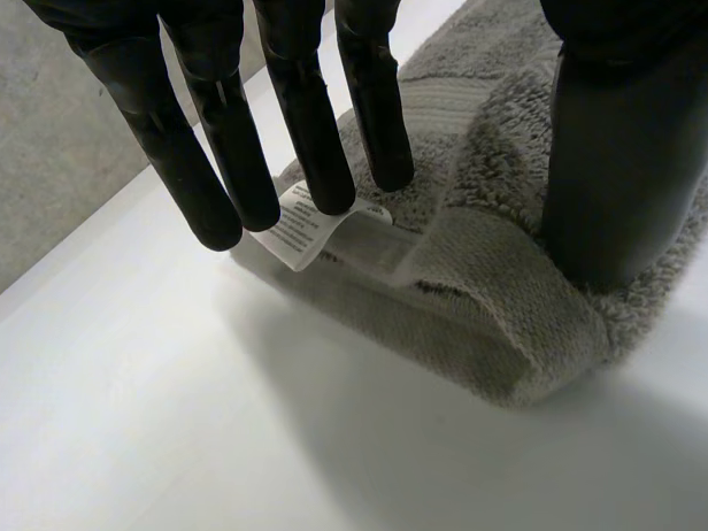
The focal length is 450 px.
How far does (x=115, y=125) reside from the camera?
0.579m

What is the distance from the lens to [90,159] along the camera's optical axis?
22.66 inches

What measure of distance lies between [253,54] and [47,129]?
0.925 ft

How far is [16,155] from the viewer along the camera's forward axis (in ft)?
1.759

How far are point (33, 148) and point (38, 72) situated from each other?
0.288 ft

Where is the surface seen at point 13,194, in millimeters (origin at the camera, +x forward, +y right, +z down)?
(545, -412, -86)

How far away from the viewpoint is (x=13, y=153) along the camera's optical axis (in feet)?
1.753

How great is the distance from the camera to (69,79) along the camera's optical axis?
54.2 centimetres

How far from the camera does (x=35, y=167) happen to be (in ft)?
1.798

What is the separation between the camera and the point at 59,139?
1.814ft

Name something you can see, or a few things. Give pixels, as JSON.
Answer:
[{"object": "white label", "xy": [302, 226]}, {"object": "towel", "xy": [495, 298]}]

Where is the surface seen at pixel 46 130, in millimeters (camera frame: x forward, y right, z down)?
(544, -371, -163)

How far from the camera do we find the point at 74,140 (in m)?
0.561
